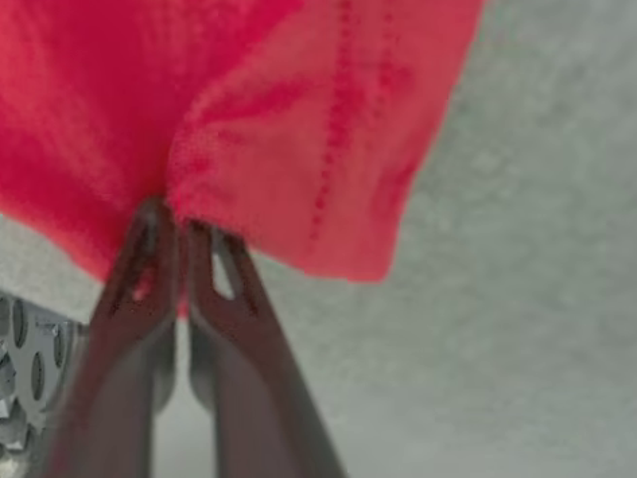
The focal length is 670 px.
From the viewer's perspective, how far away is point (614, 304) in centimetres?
15.2

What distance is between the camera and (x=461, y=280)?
0.14m

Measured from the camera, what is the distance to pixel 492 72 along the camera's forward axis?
113 mm

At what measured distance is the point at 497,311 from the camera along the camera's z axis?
0.15 meters

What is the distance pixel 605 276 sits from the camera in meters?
0.15

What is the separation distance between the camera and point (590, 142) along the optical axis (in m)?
0.12

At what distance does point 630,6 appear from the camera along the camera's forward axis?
108 mm

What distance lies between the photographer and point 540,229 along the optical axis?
0.14 m
